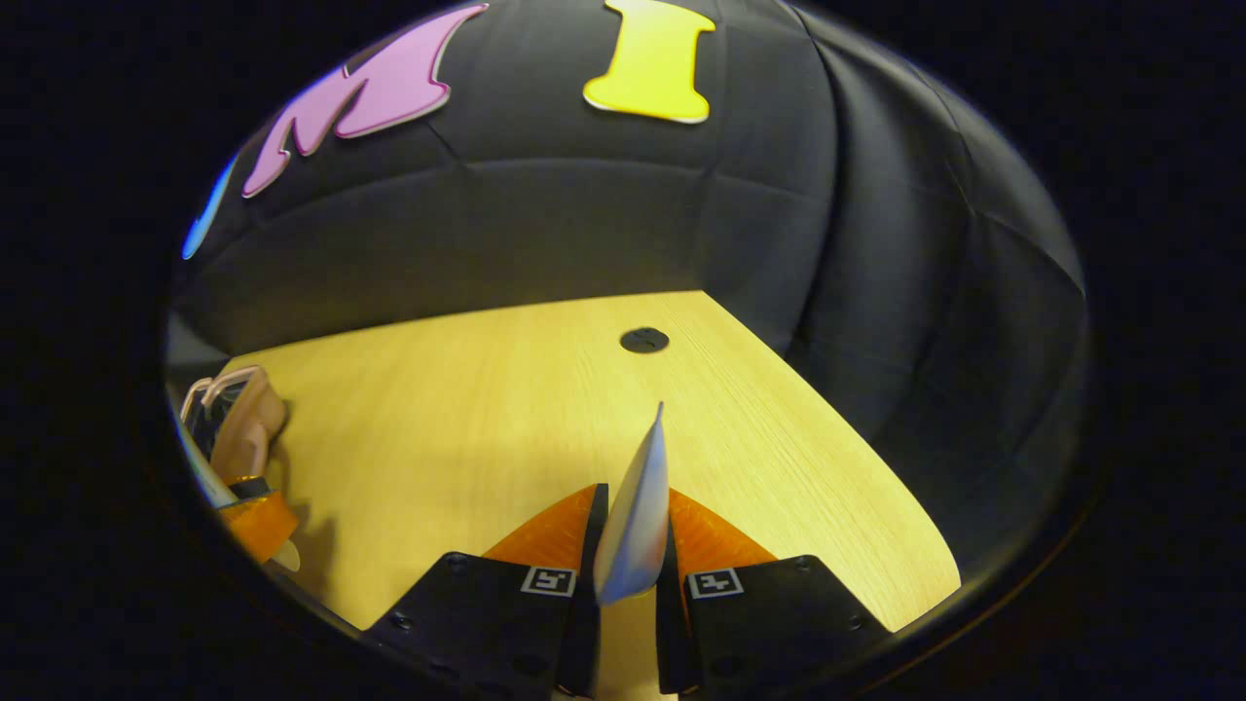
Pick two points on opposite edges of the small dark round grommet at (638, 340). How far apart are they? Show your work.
Real size ≈ 5.4 cm
Edge pixels: (620, 340), (669, 340)
Size in pixels = 669 - 620 = 49 px
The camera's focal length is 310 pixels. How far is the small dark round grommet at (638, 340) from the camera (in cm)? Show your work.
Distance from the camera = focal length · real size / size in pixels = 310 · 5.4 / 49 = 34.2 cm
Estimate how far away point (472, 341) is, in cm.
34.7
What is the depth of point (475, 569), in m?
0.06
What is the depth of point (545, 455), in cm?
21.0
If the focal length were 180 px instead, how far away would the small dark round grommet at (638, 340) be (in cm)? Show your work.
Distance from the camera = focal length · real size / size in pixels = 180 · 5.4 / 49 = 19.8 cm
